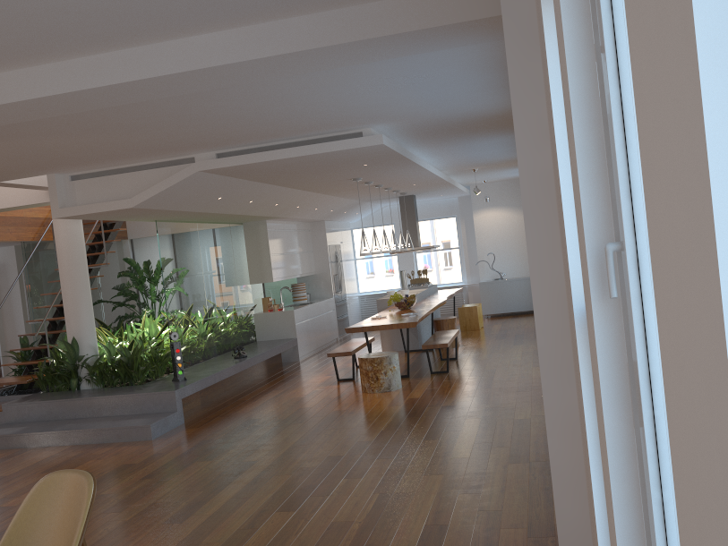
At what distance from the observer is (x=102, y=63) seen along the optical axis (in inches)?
168

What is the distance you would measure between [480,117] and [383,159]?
4.26ft

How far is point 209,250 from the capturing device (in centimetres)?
1119

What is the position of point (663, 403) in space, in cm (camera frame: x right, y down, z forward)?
(46, 20, 123)

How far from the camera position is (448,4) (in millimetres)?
3865

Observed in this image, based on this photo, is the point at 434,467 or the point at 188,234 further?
the point at 188,234

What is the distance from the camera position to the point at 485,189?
1622 centimetres

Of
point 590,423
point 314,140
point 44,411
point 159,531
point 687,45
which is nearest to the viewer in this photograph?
point 687,45

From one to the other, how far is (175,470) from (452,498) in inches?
100

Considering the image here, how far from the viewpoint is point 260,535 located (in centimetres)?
462

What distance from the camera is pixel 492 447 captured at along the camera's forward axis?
19.7ft

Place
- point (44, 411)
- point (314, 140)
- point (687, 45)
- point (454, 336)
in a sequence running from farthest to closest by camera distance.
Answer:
point (454, 336) > point (44, 411) > point (314, 140) > point (687, 45)

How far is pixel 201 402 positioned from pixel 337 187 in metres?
3.53

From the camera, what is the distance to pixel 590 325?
5.11ft

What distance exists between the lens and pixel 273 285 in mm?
13721

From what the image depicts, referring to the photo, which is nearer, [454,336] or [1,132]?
[1,132]

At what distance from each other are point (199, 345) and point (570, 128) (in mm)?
9466

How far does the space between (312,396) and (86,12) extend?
20.2 feet

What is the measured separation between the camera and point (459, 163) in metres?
11.5

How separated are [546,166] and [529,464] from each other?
3042 mm

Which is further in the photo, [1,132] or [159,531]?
[1,132]

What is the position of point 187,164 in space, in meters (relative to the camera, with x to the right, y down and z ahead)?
(-1.71, -1.06, 7.69)

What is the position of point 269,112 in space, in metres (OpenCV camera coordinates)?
(-0.72, -1.21, 5.98)
